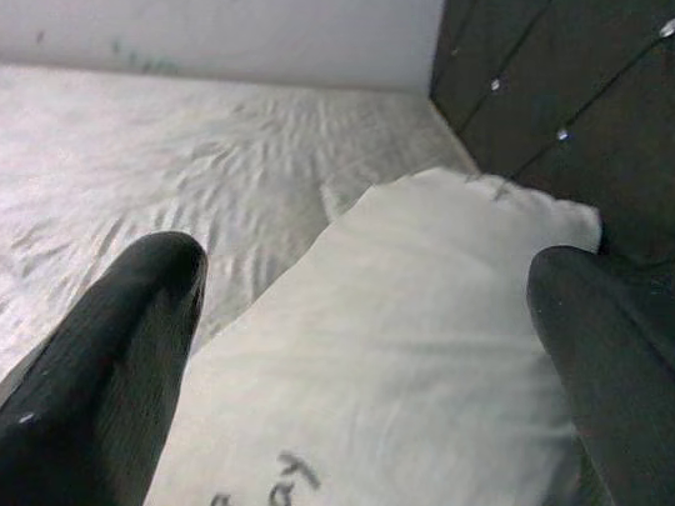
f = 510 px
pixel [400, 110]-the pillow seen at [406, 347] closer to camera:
the pillow seen at [406, 347]
